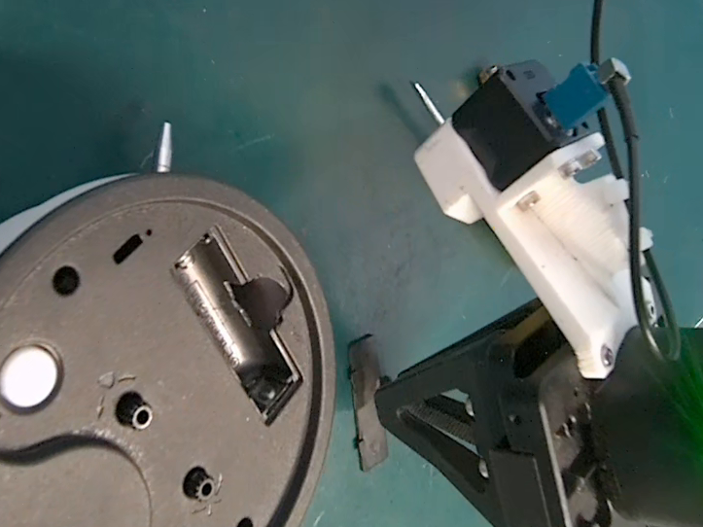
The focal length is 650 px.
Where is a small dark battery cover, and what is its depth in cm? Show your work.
Location: (367, 402)
Opposite edges: (361, 336), (376, 465)
Size in the image = √((376 - 361)² + (465 - 336)²) = 130 px
Physical size ≈ 5.6 cm
Depth = focal length × physical size / size in the image = 650 × 5.6 / 130 = 28.0 cm
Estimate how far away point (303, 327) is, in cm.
18.5
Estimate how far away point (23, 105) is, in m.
0.19
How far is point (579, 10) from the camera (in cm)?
40.3
